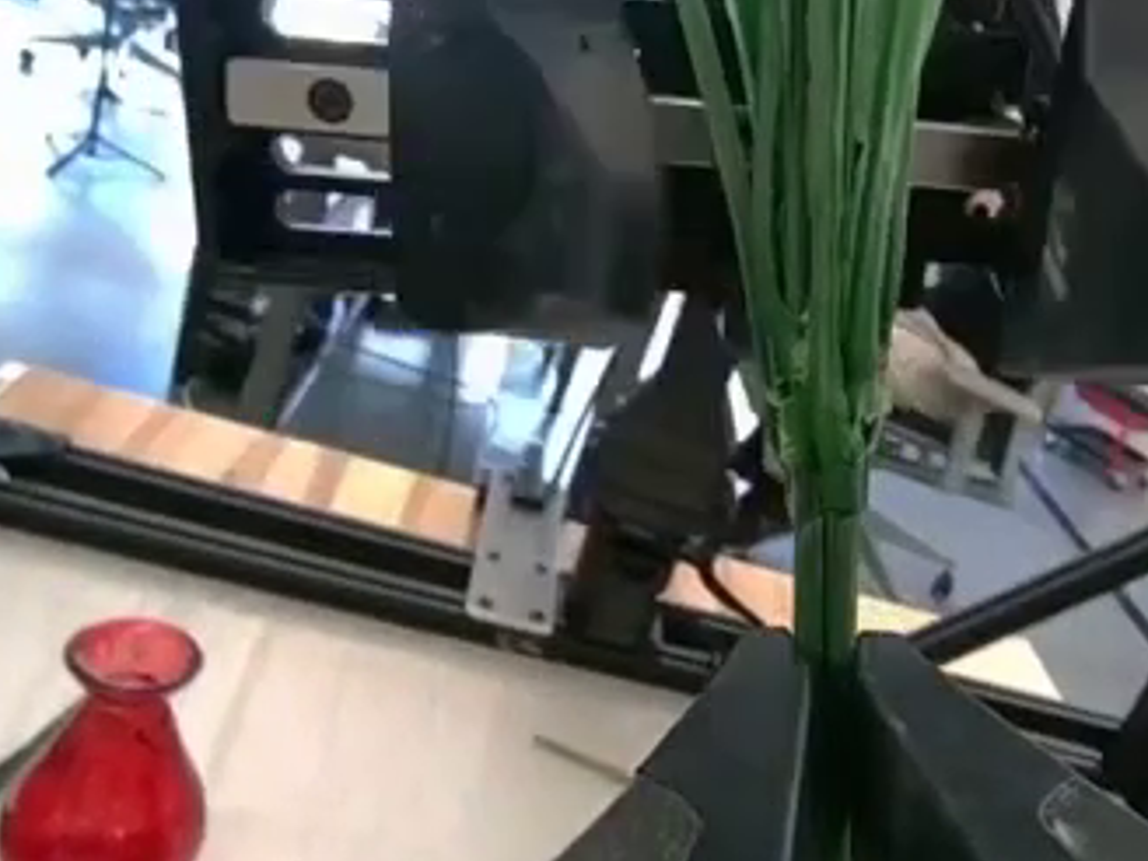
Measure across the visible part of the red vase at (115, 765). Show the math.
Real size ≈ 5.3 cm
Endpoints: (57, 742), (200, 798)
Apparent size = √((200 - 57)² + (798 - 742)²) = 154 px
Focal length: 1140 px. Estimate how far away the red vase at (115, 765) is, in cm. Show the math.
Depth = focal length · real size / apparent size = 1140 · 5.3 / 154 = 39.2 cm
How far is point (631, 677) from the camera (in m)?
0.68
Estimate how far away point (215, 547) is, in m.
0.62
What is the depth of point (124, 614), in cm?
56.8
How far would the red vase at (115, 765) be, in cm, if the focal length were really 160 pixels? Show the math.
Depth = focal length · real size / apparent size = 160 · 5.3 / 154 = 5.5 cm
